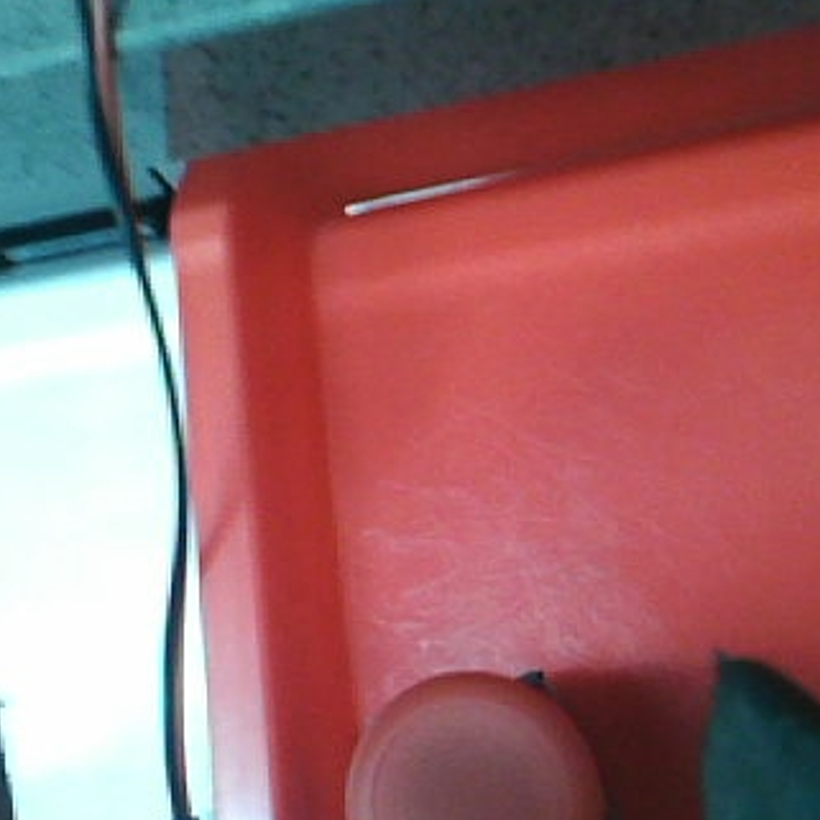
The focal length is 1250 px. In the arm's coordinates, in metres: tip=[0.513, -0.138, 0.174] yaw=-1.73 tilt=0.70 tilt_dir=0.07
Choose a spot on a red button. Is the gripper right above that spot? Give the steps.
Red button: at (471, 798)
Where the gripper would land: (474, 799)
Offset right in the picture ≈ 0.000 m
Offset up in the picture ≈ 0.000 m
Picture right, in the arm's axes = (cos(yaw), sin(yaw)) = (cos(-1.73), sin(-1.73)) = (-0.159, -0.987)
Picture up, in the arm's axes = (-sin(yaw), cos(yaw)) = (0.987, -0.159)
Move = offset right × picture right + offset up × picture up = 0.000 × (-0.159, -0.987) + 0.000 × (0.987, -0.159) = (0.000, 0.000) m
Target = tip + move = (0.513, -0.138) + (0.000, 0.000) = (0.513, -0.138) m
Length of the move = √(0.000² + 0.000²) = 0.000 m
Lined up (within 0.02 m)? 0.000 < 0.02, so yes
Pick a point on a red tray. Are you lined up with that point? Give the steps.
Red tray: at (762, 384)
Where the gripper would land: (474, 799)
Offset right in the picture ≈ 0.057 m
Offset up in the picture ≈ 0.084 m
Picture right, in the arm's axes = (cos(yaw), sin(yaw)) = (cos(-1.73), sin(-1.73)) = (-0.159, -0.987)
Picture up, in the arm's axes = (-sin(yaw), cos(yaw)) = (0.987, -0.159)
Move = offset right × picture right + offset up × picture up = 0.057 × (-0.159, -0.987) + 0.084 × (0.987, -0.159) = (0.074, -0.070) m
Target = tip + move = (0.513, -0.138) + (0.074, -0.070) = (0.587, -0.208) m
Length of the move = √(0.074² + (-0.070)²) = 0.102 m
Lined up (within 0.02 m)? 0.102 ≥ 0.02, so no
